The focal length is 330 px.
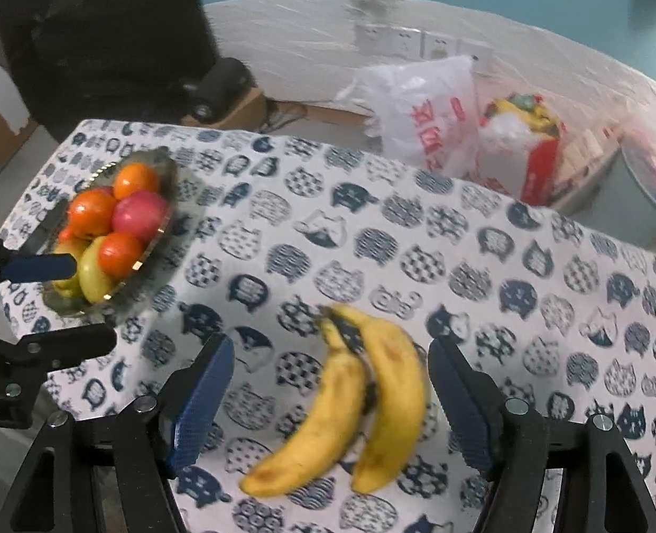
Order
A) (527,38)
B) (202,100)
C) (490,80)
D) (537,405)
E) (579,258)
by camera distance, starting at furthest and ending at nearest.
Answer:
(202,100)
(490,80)
(527,38)
(579,258)
(537,405)

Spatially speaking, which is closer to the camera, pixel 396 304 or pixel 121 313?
pixel 396 304

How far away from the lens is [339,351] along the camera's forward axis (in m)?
0.250

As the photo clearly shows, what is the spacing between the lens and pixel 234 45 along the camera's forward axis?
2.716ft

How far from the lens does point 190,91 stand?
80.8cm

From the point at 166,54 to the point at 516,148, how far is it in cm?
92.9

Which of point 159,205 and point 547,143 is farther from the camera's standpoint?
point 547,143

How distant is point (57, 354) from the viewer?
0.105 meters

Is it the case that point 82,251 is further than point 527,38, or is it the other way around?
point 527,38

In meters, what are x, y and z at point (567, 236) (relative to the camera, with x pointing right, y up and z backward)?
(0.237, 0.028, -0.258)

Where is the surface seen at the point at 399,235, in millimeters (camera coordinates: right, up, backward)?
(68, 30, -305)

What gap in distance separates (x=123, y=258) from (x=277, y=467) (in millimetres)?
219

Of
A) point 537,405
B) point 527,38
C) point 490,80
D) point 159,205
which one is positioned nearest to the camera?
point 537,405

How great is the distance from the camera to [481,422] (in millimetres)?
70

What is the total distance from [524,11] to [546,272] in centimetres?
58.6

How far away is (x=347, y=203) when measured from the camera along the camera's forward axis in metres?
0.324

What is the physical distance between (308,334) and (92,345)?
0.180 meters

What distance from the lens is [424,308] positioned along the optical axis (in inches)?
10.91

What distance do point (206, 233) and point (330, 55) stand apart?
707 mm

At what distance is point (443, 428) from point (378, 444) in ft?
0.207

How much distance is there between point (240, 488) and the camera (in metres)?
0.194

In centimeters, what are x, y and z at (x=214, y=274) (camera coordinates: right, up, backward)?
(-10.5, -0.8, -29.2)

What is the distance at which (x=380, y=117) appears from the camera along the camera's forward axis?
67.7 centimetres
